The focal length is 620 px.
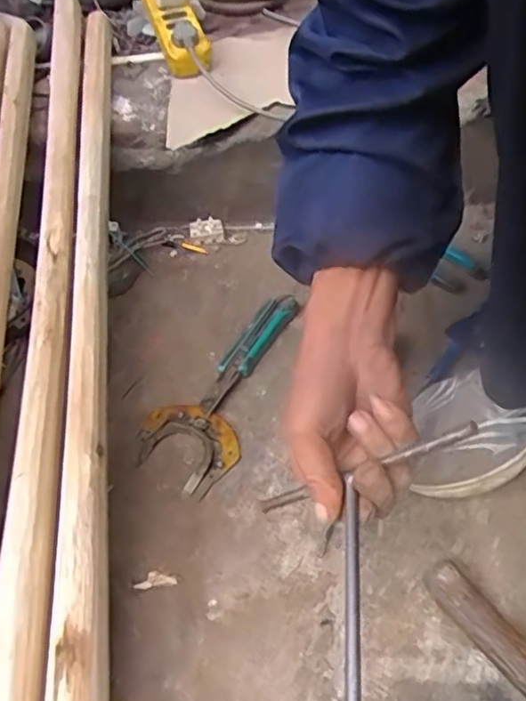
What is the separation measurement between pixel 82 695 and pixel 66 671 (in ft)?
0.064

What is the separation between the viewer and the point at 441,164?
458mm

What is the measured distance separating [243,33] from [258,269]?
1.180ft

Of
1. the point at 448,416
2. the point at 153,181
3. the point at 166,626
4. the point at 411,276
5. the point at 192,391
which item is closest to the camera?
the point at 411,276

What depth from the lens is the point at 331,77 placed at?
1.429ft

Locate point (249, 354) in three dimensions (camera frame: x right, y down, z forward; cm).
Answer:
(-1.5, 0.4, 67.8)

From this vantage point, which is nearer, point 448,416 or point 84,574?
point 84,574

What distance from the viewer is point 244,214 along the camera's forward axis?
2.813 ft

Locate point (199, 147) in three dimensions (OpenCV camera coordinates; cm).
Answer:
(-8.1, -26.0, 78.4)

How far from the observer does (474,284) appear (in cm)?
74.1

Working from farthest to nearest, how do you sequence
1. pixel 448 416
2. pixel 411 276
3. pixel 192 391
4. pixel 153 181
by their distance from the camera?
pixel 153 181
pixel 192 391
pixel 448 416
pixel 411 276

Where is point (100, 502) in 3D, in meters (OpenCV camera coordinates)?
(-0.132, 0.123, 0.498)

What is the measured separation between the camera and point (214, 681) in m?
0.471

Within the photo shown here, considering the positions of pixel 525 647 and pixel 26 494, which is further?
pixel 26 494

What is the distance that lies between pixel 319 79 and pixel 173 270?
1.357 feet

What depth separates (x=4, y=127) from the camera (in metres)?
0.736

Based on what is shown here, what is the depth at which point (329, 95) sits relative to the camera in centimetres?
42.1

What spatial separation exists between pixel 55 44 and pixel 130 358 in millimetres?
431

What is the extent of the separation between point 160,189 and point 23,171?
177 mm

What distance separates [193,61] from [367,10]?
0.461 m

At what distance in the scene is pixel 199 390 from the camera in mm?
663

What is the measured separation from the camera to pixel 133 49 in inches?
34.50
